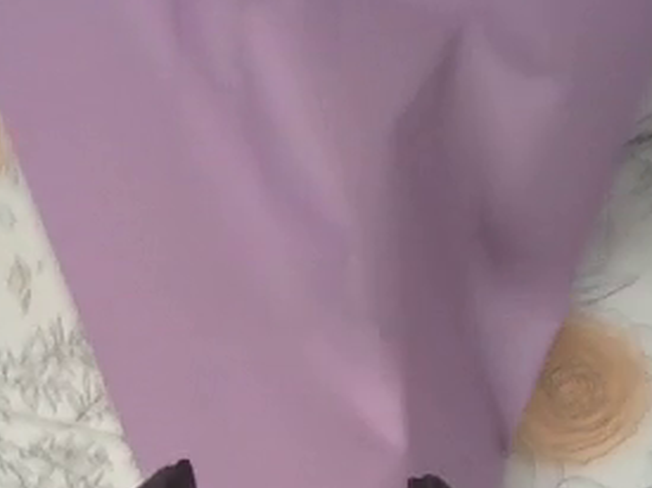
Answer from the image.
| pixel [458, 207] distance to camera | 0.211 m |
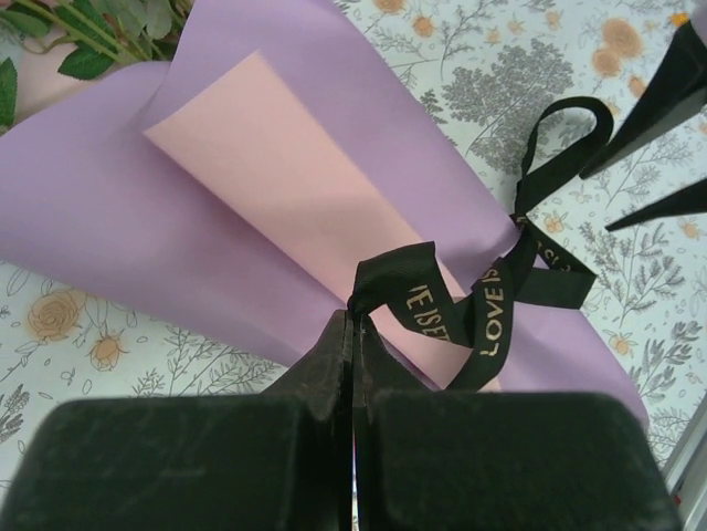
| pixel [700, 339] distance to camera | 0.359 m |
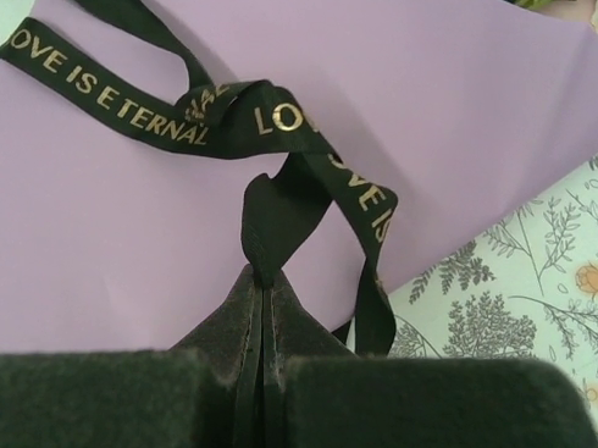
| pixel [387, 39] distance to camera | 0.258 m |
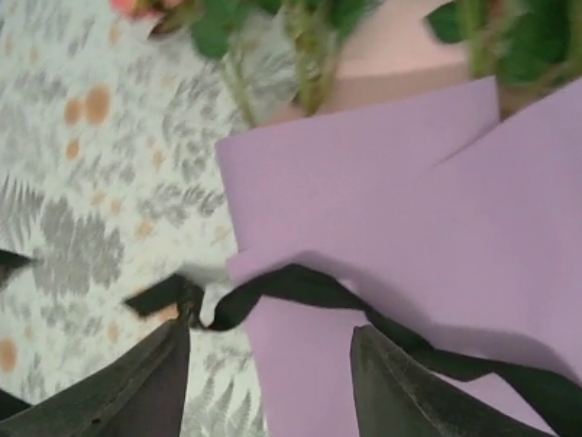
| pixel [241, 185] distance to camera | 0.381 m |
